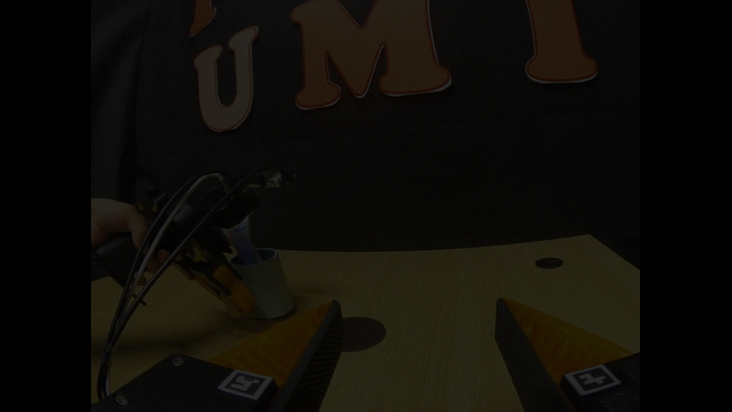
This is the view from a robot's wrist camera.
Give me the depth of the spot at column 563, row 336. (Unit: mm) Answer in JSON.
{"answer_mm": 96}
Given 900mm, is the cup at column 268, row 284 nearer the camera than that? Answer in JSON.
{"answer": true}
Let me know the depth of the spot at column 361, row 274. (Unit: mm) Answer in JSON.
{"answer_mm": 582}
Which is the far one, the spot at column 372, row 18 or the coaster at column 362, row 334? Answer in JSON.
{"answer": "spot at column 372, row 18"}
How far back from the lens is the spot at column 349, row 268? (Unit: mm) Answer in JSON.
{"answer_mm": 617}
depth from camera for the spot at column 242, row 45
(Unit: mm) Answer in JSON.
{"answer_mm": 716}
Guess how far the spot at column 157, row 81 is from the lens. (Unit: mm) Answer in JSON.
{"answer_mm": 893}
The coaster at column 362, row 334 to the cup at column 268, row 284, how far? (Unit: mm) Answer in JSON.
{"answer_mm": 154}
